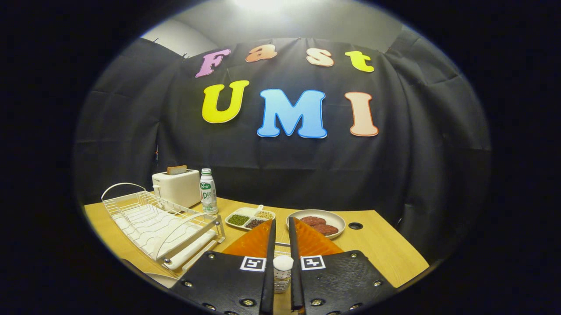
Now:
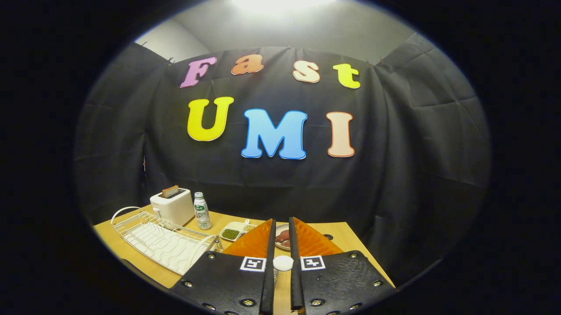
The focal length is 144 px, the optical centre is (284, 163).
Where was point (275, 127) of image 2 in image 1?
[293, 105]
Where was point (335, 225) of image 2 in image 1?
[363, 213]
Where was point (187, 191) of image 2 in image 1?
[196, 171]
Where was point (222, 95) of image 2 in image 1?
[238, 79]
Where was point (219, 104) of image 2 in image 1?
[235, 87]
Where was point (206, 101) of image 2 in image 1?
[221, 86]
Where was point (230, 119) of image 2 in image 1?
[246, 100]
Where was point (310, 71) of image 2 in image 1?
[323, 57]
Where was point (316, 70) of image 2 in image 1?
[329, 56]
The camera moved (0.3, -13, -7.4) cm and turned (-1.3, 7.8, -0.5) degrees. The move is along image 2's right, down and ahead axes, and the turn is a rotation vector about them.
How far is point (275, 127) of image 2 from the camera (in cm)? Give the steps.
In image 1: (293, 105)
Lens distortion: too large to triangulate
Depth ≈ 76.1 cm
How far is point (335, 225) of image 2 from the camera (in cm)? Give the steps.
In image 1: (363, 213)
Lens distortion: too large to triangulate
Depth ≈ 66.5 cm
